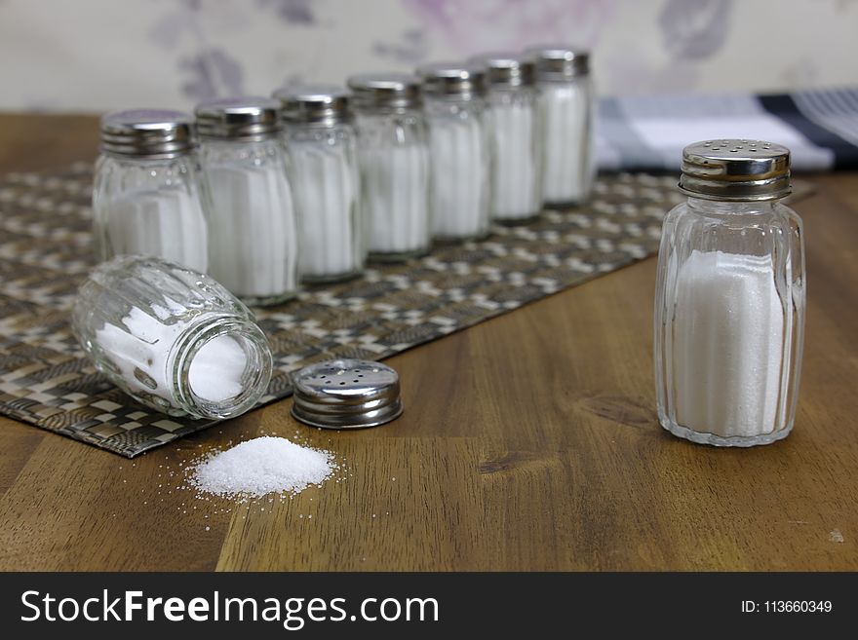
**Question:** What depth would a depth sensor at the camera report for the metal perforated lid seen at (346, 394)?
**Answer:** 56.0cm

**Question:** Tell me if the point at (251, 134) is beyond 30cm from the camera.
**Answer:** yes

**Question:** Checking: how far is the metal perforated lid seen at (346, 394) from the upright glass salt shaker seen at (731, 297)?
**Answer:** 12.2cm

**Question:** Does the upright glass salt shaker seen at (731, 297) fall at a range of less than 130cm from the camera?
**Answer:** yes

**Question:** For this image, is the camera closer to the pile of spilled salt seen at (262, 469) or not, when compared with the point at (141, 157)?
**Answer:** yes

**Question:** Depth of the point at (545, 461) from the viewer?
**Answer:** 53.4cm

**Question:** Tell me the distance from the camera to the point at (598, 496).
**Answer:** 51.2cm

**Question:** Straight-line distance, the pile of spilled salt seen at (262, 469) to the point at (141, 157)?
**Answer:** 15.9cm

